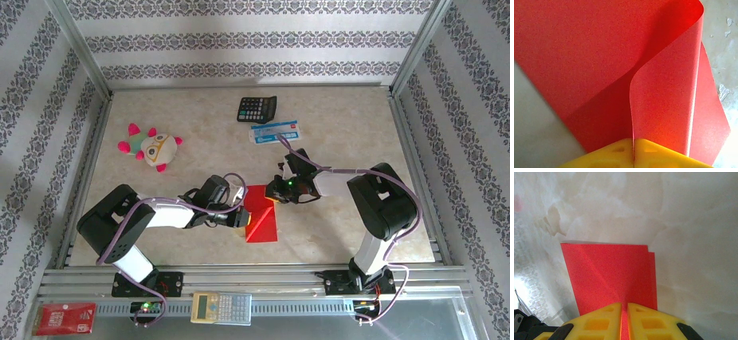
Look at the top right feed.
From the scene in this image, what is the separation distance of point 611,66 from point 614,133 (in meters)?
0.030

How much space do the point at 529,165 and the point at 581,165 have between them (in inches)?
0.77

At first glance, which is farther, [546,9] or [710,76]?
[710,76]

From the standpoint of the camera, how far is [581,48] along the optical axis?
82mm

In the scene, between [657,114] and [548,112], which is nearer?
[548,112]

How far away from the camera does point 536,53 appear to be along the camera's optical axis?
73mm

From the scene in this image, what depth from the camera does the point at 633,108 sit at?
0.098 m

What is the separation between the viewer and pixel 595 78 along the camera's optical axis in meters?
0.086

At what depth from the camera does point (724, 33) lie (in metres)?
0.157

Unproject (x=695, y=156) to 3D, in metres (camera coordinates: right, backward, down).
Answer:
(0.046, -0.138, 0.048)

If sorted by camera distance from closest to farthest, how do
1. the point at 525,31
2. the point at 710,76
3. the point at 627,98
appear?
1. the point at 525,31
2. the point at 627,98
3. the point at 710,76

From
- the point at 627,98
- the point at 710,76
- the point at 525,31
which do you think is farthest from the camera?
the point at 710,76

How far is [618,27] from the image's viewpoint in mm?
92

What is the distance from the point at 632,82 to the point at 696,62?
0.049 metres

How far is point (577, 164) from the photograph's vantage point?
70 millimetres

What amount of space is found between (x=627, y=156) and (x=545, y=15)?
0.058m

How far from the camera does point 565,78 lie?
0.259 ft

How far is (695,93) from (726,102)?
4.3cm

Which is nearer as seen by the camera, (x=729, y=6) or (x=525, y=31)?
(x=525, y=31)

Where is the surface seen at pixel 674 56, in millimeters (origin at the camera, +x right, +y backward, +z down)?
(27, -112, -15)

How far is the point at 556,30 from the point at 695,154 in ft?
0.384

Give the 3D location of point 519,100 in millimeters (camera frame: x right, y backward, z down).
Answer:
(-36, -70, 6)

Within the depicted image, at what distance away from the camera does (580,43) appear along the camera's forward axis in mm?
81
